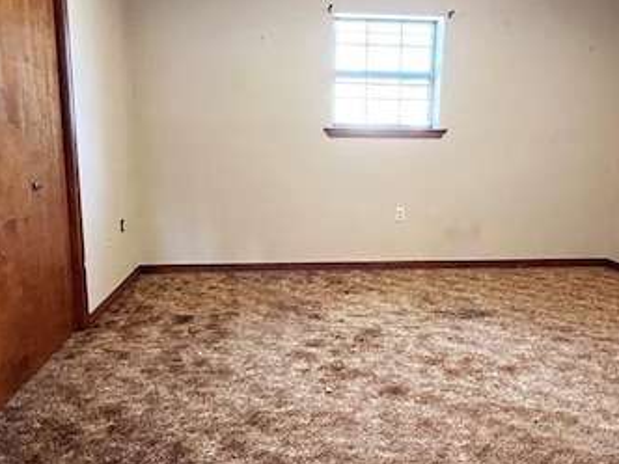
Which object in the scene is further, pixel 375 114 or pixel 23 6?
pixel 375 114

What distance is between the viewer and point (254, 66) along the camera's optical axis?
12.1 feet

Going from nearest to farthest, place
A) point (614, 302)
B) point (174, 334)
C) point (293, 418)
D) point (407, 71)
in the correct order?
point (293, 418)
point (174, 334)
point (614, 302)
point (407, 71)

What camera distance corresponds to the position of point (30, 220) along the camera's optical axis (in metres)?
2.26

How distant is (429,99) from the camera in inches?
155

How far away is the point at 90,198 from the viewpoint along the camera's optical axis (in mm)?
2918

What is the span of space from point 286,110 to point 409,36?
1155mm

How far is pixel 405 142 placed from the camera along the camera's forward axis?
3882 mm

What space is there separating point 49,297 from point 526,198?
11.5 feet

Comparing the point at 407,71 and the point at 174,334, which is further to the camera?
the point at 407,71

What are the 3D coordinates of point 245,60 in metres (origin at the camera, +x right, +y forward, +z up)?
(-0.48, 3.67, 1.30)

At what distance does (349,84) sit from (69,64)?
2.06m

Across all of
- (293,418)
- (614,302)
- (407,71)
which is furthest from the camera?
(407,71)

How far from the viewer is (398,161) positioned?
392 cm

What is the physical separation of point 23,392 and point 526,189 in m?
3.67

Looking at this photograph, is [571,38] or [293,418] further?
[571,38]

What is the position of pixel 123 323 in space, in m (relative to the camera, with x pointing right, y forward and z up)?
(-1.07, 2.95, -0.52)

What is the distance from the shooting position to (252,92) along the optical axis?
373 cm

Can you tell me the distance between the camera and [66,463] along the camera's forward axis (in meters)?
1.76

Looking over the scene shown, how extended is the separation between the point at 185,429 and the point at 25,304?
3.06ft

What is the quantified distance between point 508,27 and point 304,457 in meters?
3.47

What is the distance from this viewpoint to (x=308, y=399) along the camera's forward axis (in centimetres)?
214

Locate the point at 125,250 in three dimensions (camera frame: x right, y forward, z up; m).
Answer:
(-1.29, 3.57, -0.12)
